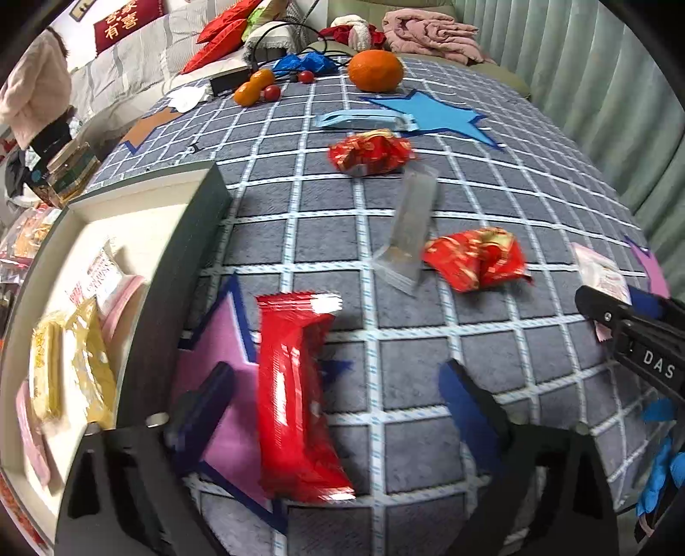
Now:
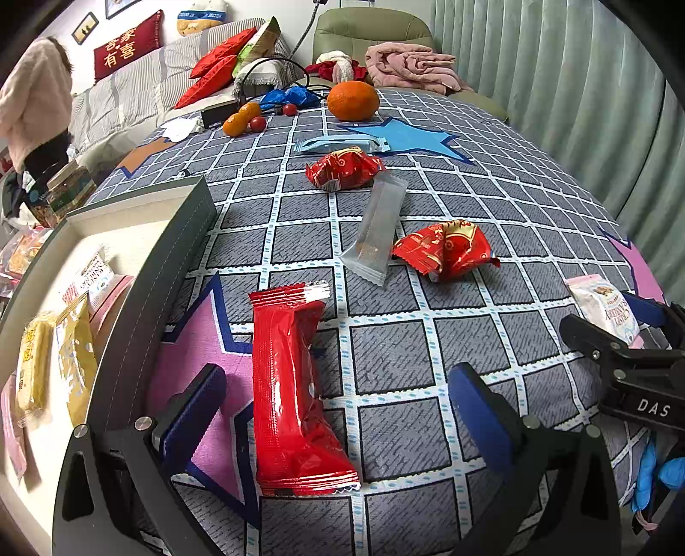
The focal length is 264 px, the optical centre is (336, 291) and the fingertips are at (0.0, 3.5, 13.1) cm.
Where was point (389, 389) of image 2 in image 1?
[414, 406]
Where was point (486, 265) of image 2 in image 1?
[517, 279]
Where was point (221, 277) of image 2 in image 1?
[239, 277]
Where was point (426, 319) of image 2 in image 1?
[452, 336]
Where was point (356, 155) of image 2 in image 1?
[385, 139]
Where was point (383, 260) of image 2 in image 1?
[414, 266]
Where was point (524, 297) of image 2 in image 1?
[548, 310]
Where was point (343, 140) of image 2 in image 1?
[367, 116]
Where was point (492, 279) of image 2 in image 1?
[520, 289]
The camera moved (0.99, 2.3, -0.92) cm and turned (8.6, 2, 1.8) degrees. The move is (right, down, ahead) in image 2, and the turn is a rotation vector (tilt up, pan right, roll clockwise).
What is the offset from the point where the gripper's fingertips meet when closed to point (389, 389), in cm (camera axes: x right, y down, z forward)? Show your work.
Same point in image 1: (414, 406)
Lens distortion: too large to triangulate
Depth by eye ≈ 10.6 cm
Right of the camera ≈ 2.3 cm
Down from the camera ≈ 4.2 cm
Offset = (right, down, depth) − fingertips = (2.3, 4.2, 10.6) − (0.0, 3.5, 13.1) = (2.3, 0.7, -2.5) cm
Between the fingers? maybe
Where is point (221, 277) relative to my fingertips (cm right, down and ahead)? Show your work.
Same point in image 1: (239, 277)
Lens distortion: small
Without the rotation = (239, 277) rotated by (-8.6, -2, -1.8) degrees = (228, 320)
Shift in y = 320 − 277 = 43 px
Pixels from centre = 320 − 291 = 29 px
Depth = (focal length × move down − pixels from centre × move ahead) ÷ shift = (264 × 2.3 − 29 × (-0.92)) ÷ 43 = (607.2 − (-26.68)) ÷ 43 = 633.88 ÷ 43 = 14.7 cm
Right of the camera ≈ -6.9 cm
Down from the camera ≈ -0.9 cm
Offset = (right, down, depth) − fingertips = (-6.9, -0.9, 14.7) − (0.0, 3.5, 13.1) = (-6.9, -4.4, 1.6) cm
Between the fingers? no
